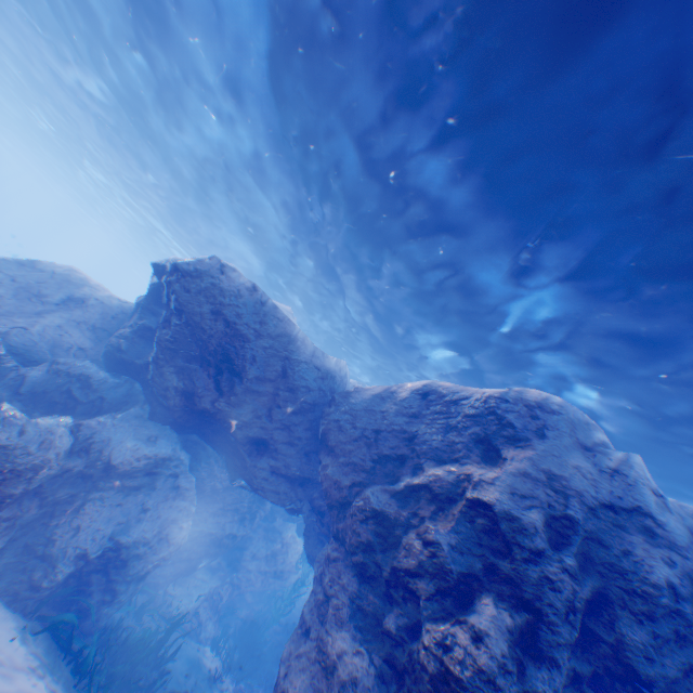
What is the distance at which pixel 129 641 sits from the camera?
315 inches

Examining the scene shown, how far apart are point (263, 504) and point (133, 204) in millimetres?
27085

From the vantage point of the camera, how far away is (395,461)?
6.93 m

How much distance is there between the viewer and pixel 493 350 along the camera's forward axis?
449 inches

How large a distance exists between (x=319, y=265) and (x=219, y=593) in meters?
12.9

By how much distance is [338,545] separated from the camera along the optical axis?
698 centimetres

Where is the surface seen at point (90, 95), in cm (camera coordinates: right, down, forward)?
(-1243, -1216, 1681)

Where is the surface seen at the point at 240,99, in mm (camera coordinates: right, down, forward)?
(-3040, -7124, 9977)

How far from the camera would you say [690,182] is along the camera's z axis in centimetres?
506

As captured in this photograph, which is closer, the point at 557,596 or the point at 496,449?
the point at 557,596

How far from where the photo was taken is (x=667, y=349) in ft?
24.0

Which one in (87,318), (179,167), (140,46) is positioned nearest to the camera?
(87,318)

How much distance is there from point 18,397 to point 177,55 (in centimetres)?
1039

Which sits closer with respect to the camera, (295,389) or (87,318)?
(295,389)

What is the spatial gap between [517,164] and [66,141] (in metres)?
33.9

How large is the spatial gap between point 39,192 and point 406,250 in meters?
96.1

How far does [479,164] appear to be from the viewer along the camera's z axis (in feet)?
22.6

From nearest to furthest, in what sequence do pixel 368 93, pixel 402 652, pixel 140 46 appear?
pixel 402 652 < pixel 368 93 < pixel 140 46

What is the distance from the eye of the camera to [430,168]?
7.69 m

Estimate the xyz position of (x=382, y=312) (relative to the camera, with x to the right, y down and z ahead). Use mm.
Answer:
(1506, -1416, 14383)

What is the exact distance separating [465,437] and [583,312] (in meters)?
4.39

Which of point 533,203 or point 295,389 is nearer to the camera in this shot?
point 533,203

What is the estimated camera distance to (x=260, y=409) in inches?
320
